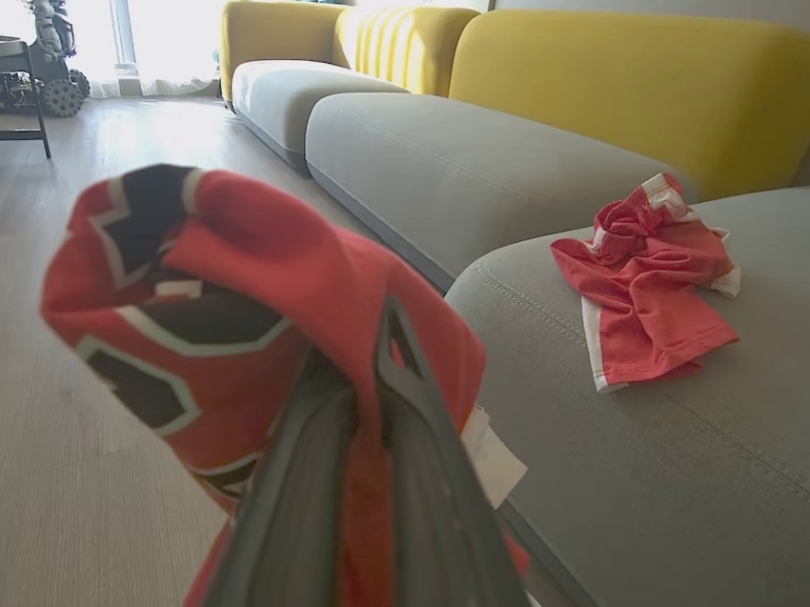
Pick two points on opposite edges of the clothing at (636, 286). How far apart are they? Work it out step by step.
Real size ≈ 15.3 cm
Opposite edges: (582, 304), (728, 256)
Size in pixels = √((728 − 582)² + (304 − 256)²) = 154 px
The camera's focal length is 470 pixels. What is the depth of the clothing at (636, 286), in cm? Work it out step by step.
Depth = focal length × real size / size in pixels = 470 × 15.3 / 154 = 46.7 cm
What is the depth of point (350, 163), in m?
1.461
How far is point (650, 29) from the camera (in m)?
1.214
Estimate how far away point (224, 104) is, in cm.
336.4
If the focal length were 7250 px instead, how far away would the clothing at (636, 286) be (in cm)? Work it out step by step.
Depth = focal length × real size / size in pixels = 7250 × 15.3 / 154 = 720.3 cm
